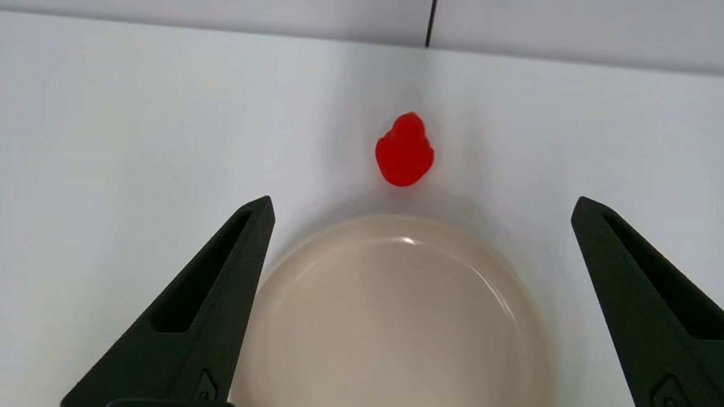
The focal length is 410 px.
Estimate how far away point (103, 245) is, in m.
0.31
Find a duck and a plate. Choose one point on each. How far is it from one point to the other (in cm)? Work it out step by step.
Duck: pixel (404, 150), depth ≈ 31.1 cm
Plate: pixel (396, 350), depth ≈ 29.4 cm
Difference across the image ≈ 14.9 cm
Depth difference = 31.1 − 29.4 = 1.7 cm
Straight-line distance = √(difference across the image² + depth difference²) = √(14.9² + 1.7²) = 15.0 cm
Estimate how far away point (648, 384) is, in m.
0.09
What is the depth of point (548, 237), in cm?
33.2
